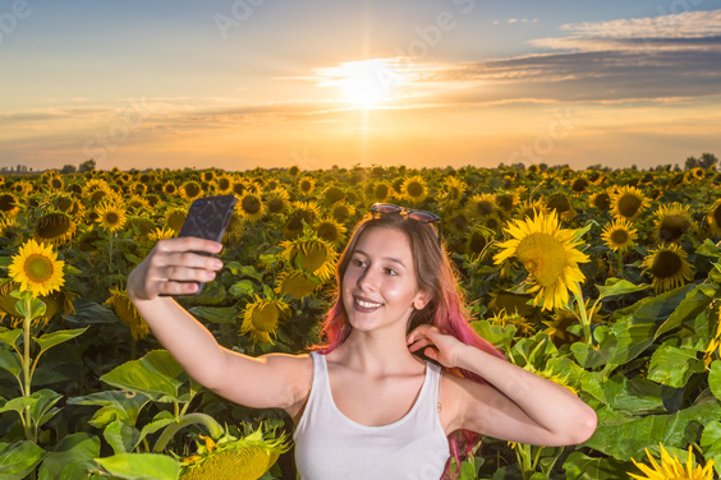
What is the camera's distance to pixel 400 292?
2.87m

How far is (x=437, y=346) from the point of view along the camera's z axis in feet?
8.83

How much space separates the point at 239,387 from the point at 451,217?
583 cm

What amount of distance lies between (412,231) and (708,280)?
107 cm

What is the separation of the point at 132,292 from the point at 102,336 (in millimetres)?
3071

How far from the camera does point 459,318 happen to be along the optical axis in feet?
9.84

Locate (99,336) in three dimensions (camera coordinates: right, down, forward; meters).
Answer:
(-1.73, 0.64, 5.10)

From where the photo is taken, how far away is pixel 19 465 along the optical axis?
2.19 meters

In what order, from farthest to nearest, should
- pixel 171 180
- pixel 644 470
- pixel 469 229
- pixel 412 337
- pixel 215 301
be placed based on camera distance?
pixel 171 180 > pixel 469 229 > pixel 215 301 > pixel 412 337 > pixel 644 470

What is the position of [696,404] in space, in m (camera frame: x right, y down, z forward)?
(1.16, 0.57, 2.66)

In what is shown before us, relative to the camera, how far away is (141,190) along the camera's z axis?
12677 mm

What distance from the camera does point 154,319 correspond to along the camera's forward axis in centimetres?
228

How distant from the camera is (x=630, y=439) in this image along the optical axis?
262cm

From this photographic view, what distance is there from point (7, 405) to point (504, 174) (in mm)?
17315

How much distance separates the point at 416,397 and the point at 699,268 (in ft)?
10.9

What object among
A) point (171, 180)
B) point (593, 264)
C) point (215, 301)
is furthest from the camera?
point (171, 180)

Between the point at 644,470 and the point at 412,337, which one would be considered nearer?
the point at 644,470

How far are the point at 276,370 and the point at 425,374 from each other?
1.84 feet

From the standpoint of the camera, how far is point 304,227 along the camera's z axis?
20.7ft

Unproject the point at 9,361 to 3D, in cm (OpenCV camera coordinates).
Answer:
(-116, 40, 254)

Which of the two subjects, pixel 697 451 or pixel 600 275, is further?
pixel 600 275

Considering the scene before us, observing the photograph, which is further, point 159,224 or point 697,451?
point 159,224

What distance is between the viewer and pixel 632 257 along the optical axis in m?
6.97
